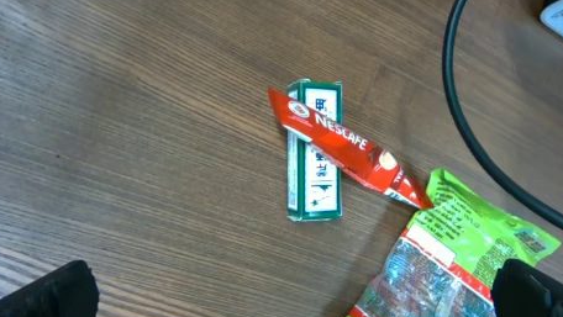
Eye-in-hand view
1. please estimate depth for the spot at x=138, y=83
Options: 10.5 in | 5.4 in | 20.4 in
10.5 in
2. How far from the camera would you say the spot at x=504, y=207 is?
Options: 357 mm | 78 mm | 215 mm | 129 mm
357 mm
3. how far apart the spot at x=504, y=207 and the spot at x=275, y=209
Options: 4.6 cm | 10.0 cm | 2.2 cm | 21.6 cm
21.6 cm
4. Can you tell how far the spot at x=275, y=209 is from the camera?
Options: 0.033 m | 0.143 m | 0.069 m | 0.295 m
0.295 m
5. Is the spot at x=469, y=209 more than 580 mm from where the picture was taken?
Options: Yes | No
No
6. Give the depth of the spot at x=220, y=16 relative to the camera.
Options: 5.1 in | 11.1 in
11.1 in
